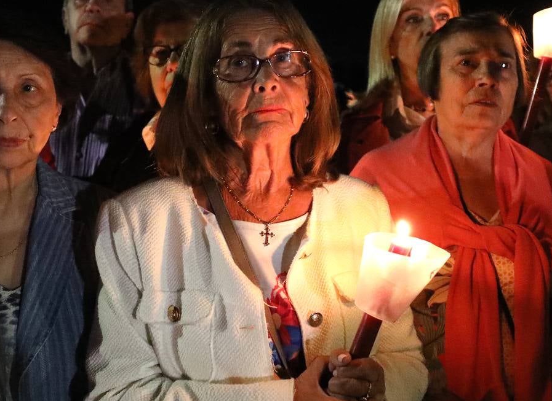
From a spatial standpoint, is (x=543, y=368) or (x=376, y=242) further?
(x=543, y=368)

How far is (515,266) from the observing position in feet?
8.37

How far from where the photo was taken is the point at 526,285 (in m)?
2.53

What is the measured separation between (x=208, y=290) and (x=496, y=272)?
1332 mm

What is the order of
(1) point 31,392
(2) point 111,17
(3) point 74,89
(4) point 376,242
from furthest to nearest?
(2) point 111,17
(3) point 74,89
(1) point 31,392
(4) point 376,242

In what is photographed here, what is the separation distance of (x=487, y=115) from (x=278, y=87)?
1.02 metres

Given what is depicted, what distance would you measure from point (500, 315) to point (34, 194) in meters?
2.06

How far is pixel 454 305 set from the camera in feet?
8.44

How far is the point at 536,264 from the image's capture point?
2536mm

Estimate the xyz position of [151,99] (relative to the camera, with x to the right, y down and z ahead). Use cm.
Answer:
(-81, -66, 381)

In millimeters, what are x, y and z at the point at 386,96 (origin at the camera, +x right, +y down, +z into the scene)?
(700, -666, 3785)

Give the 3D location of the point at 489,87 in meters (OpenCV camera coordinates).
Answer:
(0.92, -0.49, 2.59)

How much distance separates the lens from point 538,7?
570cm

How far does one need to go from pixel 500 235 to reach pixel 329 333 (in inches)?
37.5

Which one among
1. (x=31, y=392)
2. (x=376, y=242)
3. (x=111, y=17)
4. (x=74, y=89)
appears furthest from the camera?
(x=111, y=17)

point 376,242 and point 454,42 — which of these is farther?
point 454,42

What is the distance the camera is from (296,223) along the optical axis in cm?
224

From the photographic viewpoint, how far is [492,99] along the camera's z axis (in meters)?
2.60

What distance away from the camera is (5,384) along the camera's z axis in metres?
2.02

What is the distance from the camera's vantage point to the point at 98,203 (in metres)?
2.40

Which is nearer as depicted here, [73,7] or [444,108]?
[444,108]

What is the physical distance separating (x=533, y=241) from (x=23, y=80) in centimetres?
220

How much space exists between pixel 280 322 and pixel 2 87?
1.37m
